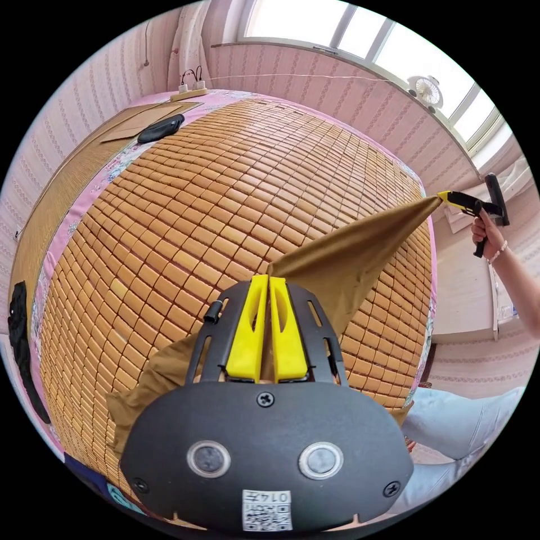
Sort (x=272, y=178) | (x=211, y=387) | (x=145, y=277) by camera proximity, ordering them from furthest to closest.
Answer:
1. (x=272, y=178)
2. (x=145, y=277)
3. (x=211, y=387)

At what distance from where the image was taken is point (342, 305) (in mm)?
237

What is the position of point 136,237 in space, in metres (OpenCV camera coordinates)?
(-0.241, -0.069, 0.215)

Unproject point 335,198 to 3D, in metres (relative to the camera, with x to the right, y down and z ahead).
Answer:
(0.138, -0.169, 0.304)

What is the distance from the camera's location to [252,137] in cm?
33.0

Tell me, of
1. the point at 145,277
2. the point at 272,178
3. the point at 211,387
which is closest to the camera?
the point at 211,387

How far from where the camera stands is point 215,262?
0.229 m

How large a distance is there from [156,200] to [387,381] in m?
0.566

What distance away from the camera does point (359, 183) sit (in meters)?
0.336

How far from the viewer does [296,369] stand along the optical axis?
61 mm

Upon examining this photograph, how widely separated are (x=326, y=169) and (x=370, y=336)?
1.251 ft

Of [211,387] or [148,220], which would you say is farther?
[148,220]

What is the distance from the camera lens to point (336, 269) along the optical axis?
259 mm

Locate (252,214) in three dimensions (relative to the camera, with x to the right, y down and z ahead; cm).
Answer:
(-3.4, -10.8, 26.0)

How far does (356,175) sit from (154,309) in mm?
542

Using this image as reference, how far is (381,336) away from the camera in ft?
0.766

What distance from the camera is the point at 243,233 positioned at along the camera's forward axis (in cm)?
24.9

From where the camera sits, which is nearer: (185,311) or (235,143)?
(185,311)

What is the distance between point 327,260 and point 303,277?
0.165 ft

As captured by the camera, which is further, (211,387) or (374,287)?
(374,287)

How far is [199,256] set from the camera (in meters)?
0.227

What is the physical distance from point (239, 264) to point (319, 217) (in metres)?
0.173

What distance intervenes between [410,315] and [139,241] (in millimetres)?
552
